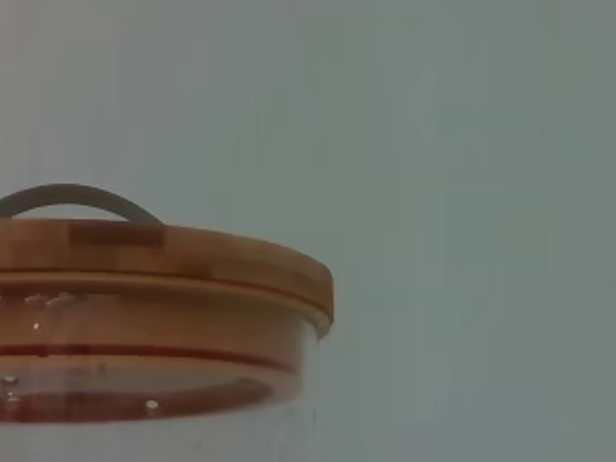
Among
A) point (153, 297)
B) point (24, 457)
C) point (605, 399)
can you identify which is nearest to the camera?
point (153, 297)

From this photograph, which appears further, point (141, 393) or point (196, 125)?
point (196, 125)

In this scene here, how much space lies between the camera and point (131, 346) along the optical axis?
0.304 m

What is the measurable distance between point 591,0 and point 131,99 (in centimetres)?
19.8

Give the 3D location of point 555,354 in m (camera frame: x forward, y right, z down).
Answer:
(0.473, 0.099, 0.050)

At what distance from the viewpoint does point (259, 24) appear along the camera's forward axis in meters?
0.513

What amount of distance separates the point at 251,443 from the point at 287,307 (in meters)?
0.095

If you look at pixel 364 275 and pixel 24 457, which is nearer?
pixel 24 457

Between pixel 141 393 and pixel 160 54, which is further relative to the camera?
pixel 160 54

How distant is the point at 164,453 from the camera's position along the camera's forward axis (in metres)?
0.384

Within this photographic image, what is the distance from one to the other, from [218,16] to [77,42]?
59 mm

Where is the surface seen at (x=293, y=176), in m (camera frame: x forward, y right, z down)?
(0.498, -0.006, -0.022)

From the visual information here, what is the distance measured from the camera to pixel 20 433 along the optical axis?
1.201 feet

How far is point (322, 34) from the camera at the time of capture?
1.676ft

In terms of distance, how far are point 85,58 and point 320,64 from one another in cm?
9.7

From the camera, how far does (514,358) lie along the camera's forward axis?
18.65 inches

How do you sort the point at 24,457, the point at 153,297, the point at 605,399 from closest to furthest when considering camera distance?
the point at 153,297 → the point at 24,457 → the point at 605,399

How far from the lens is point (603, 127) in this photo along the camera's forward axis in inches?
19.37

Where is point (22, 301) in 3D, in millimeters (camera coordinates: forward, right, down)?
(299, -68, 17)

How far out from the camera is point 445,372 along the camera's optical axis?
0.475 m

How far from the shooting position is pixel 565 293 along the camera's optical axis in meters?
0.478

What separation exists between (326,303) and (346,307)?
137 millimetres

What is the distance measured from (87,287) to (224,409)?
11.1 cm
